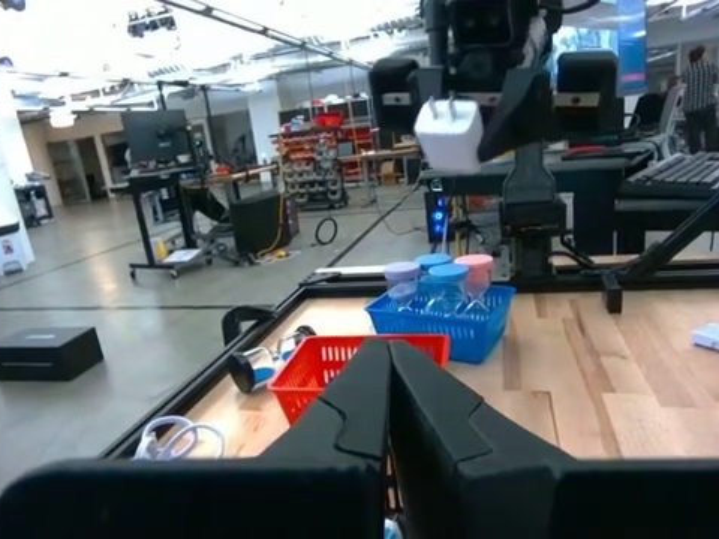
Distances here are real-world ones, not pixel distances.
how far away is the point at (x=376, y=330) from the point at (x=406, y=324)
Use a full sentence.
The point at (x=406, y=324) and the point at (x=376, y=330) are 4.3 cm apart.
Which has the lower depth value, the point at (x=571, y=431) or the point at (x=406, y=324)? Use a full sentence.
Of the point at (x=571, y=431) and the point at (x=406, y=324), nearest the camera position is the point at (x=571, y=431).
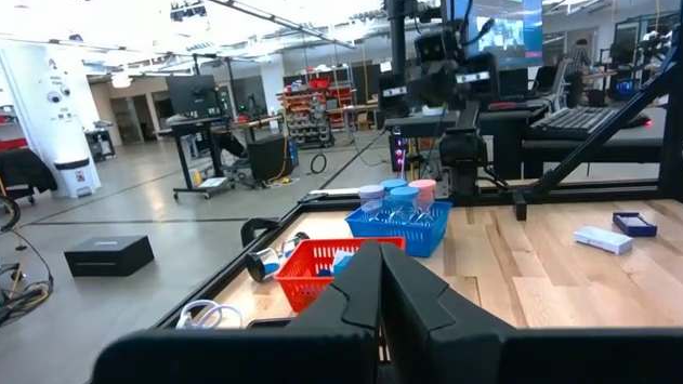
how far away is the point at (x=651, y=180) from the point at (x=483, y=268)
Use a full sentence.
The point at (x=483, y=268) and the point at (x=651, y=180) are 44.5 cm apart.
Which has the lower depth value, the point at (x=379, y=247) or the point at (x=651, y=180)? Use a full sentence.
Of the point at (x=379, y=247) and the point at (x=651, y=180), nearest the camera position is the point at (x=379, y=247).
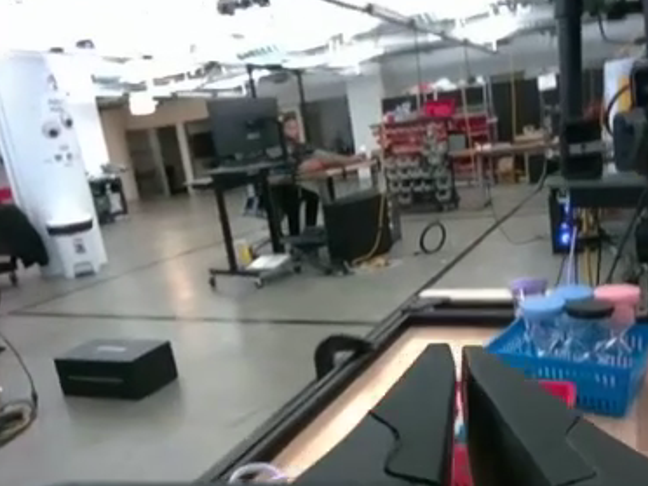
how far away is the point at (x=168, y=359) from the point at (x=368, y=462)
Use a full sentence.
The point at (x=368, y=462) and the point at (x=168, y=359) are 279.0 cm apart.
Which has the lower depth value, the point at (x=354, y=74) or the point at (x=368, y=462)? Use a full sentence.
Of the point at (x=354, y=74) and the point at (x=368, y=462), nearest the camera position is the point at (x=368, y=462).
